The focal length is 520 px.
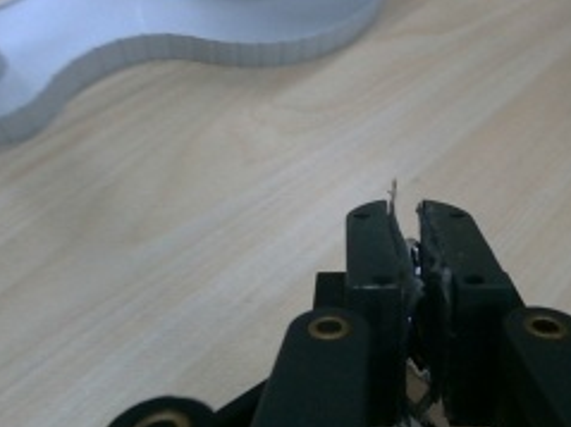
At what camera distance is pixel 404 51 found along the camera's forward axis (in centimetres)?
26.4

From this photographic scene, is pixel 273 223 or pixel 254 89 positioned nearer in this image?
pixel 273 223

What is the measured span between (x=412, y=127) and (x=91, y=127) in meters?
0.141

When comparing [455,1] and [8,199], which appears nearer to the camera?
[8,199]

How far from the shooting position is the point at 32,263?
20.1 centimetres

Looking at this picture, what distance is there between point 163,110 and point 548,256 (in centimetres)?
18.1

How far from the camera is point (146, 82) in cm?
24.1

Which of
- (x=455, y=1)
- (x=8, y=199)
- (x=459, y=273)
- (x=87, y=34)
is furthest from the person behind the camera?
(x=455, y=1)

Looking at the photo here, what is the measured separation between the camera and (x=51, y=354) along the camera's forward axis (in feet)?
0.615

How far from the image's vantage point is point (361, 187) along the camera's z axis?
0.225 meters

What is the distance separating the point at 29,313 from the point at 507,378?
17.3 cm

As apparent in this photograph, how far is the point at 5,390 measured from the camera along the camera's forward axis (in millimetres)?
182

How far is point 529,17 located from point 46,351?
11.50 inches

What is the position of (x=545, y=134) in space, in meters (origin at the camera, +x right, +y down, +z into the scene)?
(0.132, -0.040, 0.247)

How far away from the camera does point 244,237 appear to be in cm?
21.1

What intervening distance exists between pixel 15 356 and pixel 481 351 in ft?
0.541

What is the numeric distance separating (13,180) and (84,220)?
0.033m

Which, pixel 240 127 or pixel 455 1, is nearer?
pixel 240 127

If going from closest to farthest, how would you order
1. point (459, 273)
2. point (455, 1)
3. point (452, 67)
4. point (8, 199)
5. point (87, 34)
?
point (459, 273) < point (8, 199) < point (87, 34) < point (452, 67) < point (455, 1)

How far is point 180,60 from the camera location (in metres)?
0.248

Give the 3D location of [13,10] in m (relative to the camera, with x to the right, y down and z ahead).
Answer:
(-0.113, -0.086, 0.236)

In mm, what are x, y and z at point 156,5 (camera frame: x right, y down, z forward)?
(-57, -93, 242)

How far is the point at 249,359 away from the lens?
0.190 meters
